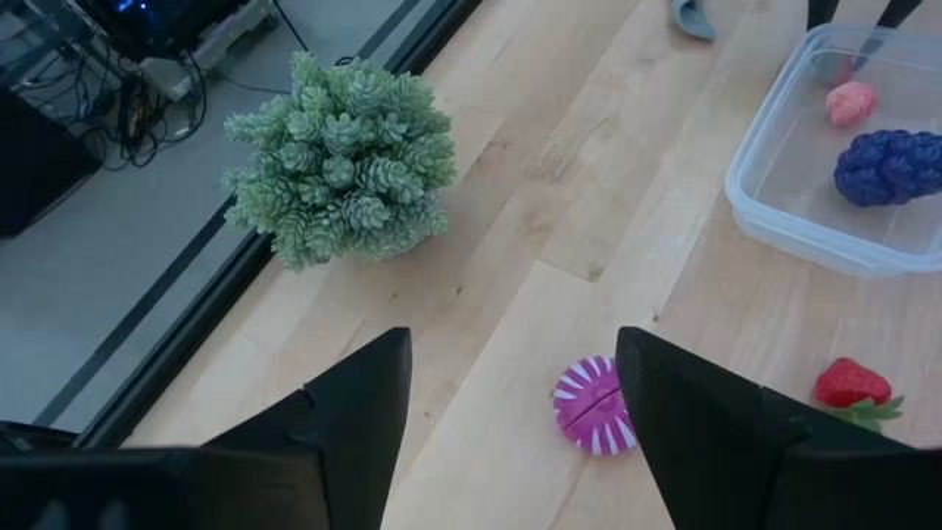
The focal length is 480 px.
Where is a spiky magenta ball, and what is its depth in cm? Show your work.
Pixel: (595, 405)
Edges: (577, 364), (603, 455)
Size in the image = √((603 - 577)² + (455 - 364)²) = 95 px
Actual size ≈ 5.0 cm
Distance = focal length · actual size / size in the image = 480 · 5.0 / 95 = 25.3 cm
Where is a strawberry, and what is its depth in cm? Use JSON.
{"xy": [855, 386], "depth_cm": 24.6}
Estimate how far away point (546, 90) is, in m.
0.426
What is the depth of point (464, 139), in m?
0.421
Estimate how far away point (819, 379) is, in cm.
26.8
